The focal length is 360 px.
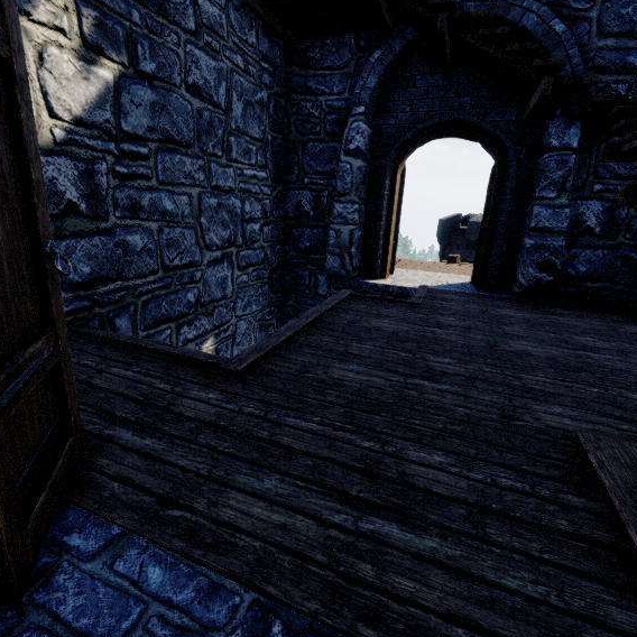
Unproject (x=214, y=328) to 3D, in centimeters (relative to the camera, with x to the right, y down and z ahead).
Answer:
(-168, 15, 572)

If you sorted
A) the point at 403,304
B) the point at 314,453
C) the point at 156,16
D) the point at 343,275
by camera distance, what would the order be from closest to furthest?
the point at 314,453 → the point at 156,16 → the point at 403,304 → the point at 343,275

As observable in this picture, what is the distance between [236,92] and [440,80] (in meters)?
3.43

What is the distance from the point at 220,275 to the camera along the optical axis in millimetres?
5642

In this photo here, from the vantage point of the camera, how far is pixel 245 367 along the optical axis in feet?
9.30

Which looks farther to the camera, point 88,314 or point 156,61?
point 156,61

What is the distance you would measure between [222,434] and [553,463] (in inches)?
73.1

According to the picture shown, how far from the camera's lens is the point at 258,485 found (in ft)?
5.63

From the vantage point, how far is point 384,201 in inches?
266

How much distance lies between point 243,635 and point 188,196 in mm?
4683

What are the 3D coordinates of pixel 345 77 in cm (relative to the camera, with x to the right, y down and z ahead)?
(46, -416, 621)

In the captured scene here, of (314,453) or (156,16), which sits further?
(156,16)

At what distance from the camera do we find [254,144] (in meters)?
5.95

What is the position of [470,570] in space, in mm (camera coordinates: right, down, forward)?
(573, 954, 1379)

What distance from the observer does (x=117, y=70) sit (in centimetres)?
351

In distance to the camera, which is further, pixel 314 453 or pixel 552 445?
pixel 552 445

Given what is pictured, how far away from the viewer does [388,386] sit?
2.78 metres

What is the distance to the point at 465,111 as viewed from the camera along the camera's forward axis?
19.9 feet

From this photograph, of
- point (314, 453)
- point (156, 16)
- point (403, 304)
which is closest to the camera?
point (314, 453)

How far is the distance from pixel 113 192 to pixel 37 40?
1.26 meters

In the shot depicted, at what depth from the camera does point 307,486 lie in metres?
1.73

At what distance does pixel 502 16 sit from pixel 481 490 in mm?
6477

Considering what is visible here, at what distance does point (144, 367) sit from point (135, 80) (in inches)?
121
